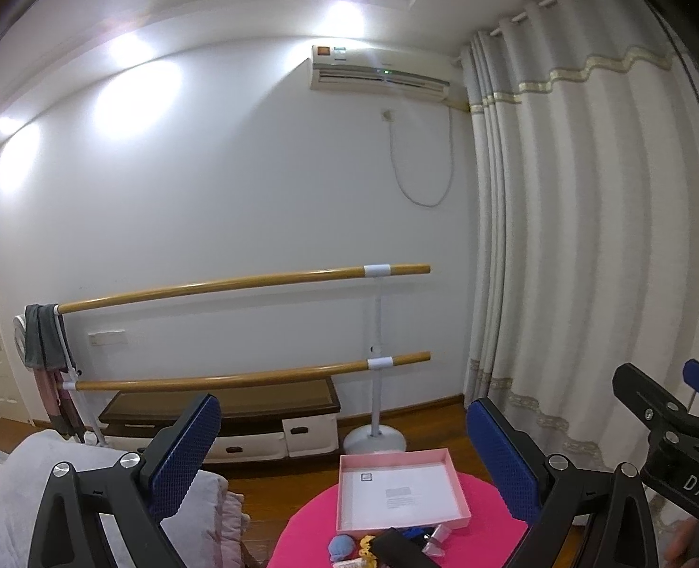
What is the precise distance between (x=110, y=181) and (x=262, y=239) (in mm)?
1055

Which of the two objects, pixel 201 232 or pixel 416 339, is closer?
pixel 201 232

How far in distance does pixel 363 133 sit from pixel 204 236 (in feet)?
3.421

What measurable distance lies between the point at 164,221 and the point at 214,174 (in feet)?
1.249

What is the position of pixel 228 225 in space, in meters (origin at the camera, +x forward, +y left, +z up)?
(1.473, 0.641, 0.325)

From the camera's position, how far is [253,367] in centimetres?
159.5

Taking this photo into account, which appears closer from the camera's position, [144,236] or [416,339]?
[144,236]

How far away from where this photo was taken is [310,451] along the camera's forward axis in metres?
1.522

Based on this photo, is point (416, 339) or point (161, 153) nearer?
point (161, 153)

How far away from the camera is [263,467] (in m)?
1.537

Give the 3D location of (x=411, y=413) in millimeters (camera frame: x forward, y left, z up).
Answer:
(1977, -456, -927)

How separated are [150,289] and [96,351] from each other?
678 millimetres

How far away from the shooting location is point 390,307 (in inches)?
68.66

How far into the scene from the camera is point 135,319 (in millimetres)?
1397

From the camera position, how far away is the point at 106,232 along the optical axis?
1300 mm

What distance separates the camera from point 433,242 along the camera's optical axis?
1739mm

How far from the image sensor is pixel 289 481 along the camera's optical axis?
1.442 metres

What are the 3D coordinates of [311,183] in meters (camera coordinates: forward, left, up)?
(1.531, 0.202, 0.547)

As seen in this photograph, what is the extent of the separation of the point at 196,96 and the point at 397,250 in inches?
59.36

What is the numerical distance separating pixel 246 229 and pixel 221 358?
0.741 meters

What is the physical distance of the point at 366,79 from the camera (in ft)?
4.683
